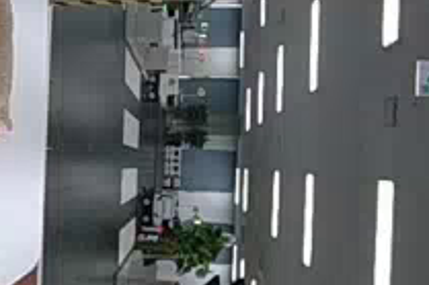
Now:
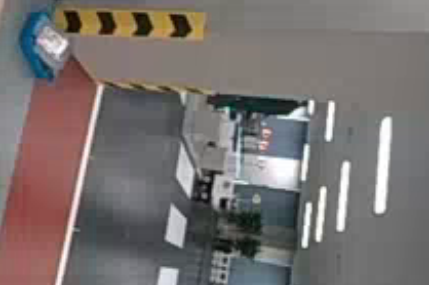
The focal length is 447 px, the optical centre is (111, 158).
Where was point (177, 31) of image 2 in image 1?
out of view
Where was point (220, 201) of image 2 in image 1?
[167, 99]
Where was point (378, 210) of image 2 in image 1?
[312, 88]
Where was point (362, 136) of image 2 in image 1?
[294, 18]
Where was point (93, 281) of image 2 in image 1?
[69, 192]
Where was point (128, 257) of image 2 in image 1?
[94, 165]
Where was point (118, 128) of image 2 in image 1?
[70, 44]
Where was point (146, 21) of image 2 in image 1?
out of view
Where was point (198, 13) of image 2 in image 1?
out of view
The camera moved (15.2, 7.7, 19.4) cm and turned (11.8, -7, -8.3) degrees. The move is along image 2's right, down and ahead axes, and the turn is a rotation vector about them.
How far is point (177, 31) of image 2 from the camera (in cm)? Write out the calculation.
In image 1: out of view, so can't triangulate
Depth ≈ 216.2 cm
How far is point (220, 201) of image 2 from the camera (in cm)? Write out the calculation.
In image 1: (167, 99)
Lens distortion: small
Without the rotation = (167, 99) rotated by (-11.8, 7, 8.3) degrees = (225, 204)
Disparity in x = 225 − 220 = 5 px, too small to triangulate
Depth ≈ 992.0 cm
